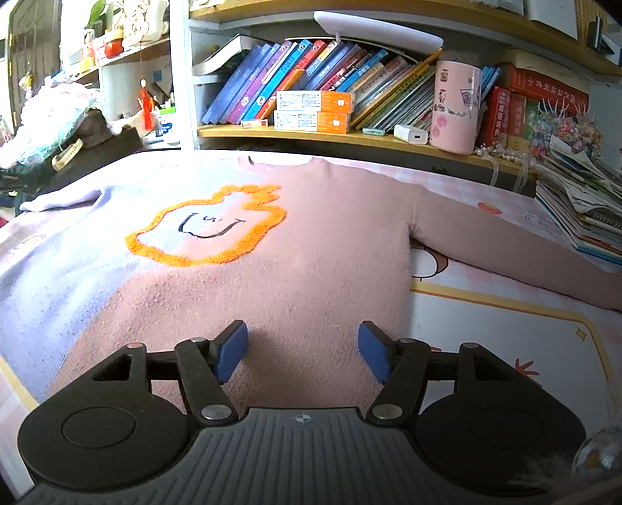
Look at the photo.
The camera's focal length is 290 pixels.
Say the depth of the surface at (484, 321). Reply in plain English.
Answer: Roughly 174 mm.
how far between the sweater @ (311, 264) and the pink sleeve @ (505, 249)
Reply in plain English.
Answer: ~200 mm
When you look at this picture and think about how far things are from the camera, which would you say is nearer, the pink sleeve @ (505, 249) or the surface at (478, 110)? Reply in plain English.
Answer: The pink sleeve @ (505, 249) is closer.
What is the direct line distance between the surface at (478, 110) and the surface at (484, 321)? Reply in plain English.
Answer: I get 412 mm.
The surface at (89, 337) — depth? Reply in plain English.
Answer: It's 148 mm away.
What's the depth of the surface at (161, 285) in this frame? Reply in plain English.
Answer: 191 mm from the camera.
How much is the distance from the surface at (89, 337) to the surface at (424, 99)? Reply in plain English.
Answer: About 602 mm.
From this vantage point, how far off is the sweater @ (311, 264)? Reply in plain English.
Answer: Looks like 222 mm.
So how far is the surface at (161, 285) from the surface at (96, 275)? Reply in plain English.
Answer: The distance is about 72 mm.
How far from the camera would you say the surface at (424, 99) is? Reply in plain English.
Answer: I'd say 459 mm.
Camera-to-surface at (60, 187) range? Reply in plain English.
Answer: Roughly 479 mm.
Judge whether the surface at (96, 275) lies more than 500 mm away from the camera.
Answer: No.
